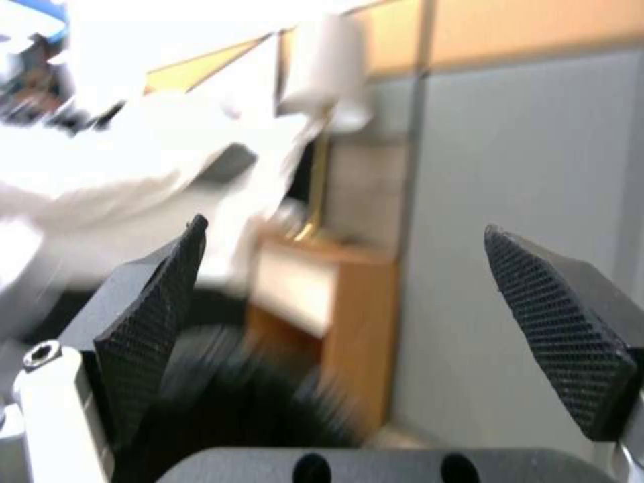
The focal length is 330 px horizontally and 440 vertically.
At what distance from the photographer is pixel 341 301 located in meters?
0.867

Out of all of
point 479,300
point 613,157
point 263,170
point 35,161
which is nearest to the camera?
point 35,161

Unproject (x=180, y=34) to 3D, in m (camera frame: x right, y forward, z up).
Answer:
(-0.907, 2.051, 0.990)

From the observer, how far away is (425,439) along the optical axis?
1.046 metres

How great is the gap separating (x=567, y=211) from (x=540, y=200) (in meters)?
0.066

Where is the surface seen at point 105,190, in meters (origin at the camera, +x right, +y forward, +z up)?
(-0.493, 0.730, 0.089)

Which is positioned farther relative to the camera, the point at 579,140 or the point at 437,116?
the point at 437,116

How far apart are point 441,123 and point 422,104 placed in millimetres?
82

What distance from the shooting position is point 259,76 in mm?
1473

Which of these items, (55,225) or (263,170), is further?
(263,170)

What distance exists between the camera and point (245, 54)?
1545mm

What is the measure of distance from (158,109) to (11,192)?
46.0 cm

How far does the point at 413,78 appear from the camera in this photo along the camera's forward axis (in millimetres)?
1103

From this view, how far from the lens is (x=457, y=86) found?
1019 millimetres

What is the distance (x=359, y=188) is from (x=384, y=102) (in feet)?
0.816

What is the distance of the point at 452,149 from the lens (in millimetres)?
1022

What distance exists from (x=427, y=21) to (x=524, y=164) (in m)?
0.483

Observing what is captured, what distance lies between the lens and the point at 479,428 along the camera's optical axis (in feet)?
3.159

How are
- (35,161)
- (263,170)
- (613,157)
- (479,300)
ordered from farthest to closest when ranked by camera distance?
(263,170), (479,300), (613,157), (35,161)

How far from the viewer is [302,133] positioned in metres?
1.284

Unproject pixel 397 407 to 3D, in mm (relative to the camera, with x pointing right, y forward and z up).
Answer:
(254, 1122, -426)

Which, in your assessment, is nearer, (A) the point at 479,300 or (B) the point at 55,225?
(B) the point at 55,225

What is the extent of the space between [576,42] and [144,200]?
1.146 meters
